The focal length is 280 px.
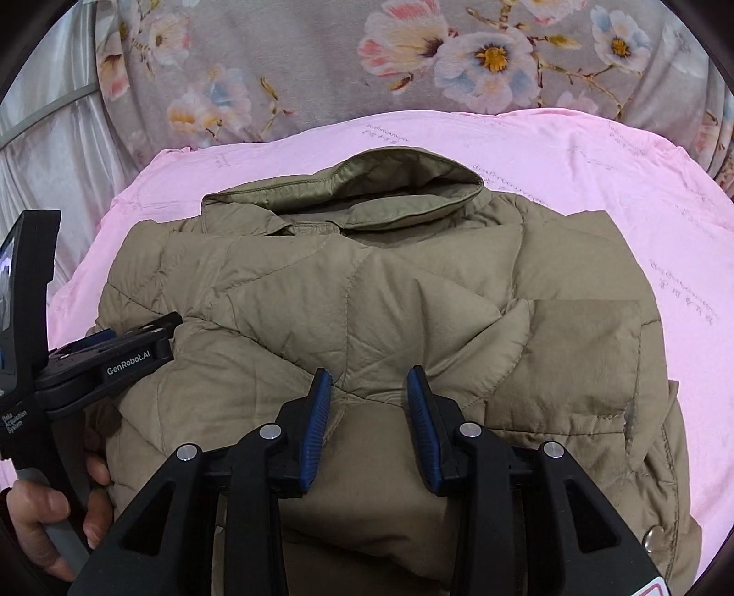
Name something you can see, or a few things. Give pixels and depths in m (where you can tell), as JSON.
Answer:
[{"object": "pink sheet", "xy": [642, 206]}, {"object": "collar", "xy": [404, 184], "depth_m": 0.218}, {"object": "grey floral fabric", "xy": [413, 60]}]

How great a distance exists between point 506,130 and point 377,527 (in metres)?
0.540

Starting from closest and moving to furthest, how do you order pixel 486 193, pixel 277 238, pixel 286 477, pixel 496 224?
1. pixel 286 477
2. pixel 277 238
3. pixel 496 224
4. pixel 486 193

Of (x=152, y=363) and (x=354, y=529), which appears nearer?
(x=354, y=529)

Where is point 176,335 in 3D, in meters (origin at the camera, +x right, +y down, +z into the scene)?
(-0.113, 0.017, 0.139)

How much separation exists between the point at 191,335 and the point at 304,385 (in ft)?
0.243

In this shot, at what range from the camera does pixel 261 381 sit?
0.113 metres

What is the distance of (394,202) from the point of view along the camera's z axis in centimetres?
20.1

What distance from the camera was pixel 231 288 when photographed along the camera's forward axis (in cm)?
14.6

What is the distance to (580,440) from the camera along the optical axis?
0.230 ft

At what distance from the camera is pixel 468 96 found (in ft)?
1.431

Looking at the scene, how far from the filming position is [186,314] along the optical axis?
16.3cm

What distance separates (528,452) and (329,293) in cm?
10.1

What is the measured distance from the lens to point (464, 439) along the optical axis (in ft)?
0.222

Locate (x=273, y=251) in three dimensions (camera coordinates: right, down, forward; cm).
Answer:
(-5.3, -3.1, 15.1)

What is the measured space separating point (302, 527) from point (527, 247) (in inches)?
6.65

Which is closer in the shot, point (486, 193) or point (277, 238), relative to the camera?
point (277, 238)

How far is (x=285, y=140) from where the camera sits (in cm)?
52.6
